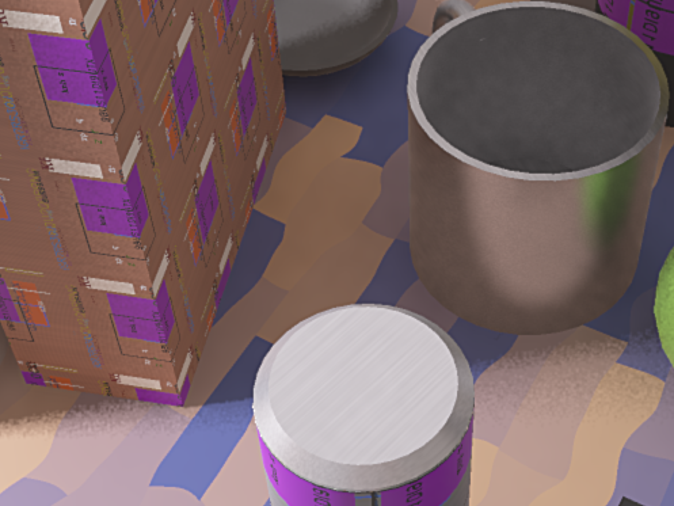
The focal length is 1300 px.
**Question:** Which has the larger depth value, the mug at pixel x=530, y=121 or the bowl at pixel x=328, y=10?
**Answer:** The bowl.

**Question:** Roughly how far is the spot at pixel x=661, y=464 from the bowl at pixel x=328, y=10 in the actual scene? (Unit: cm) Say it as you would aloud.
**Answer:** Twenty-seven centimetres.

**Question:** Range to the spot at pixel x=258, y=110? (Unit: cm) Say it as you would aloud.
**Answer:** Fifty-one centimetres.

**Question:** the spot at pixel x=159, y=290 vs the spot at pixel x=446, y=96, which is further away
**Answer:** The spot at pixel x=446, y=96.

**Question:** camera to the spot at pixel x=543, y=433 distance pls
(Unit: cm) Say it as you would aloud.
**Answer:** Forty-five centimetres.

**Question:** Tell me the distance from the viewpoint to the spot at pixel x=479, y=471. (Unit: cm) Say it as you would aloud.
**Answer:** Forty-four centimetres.

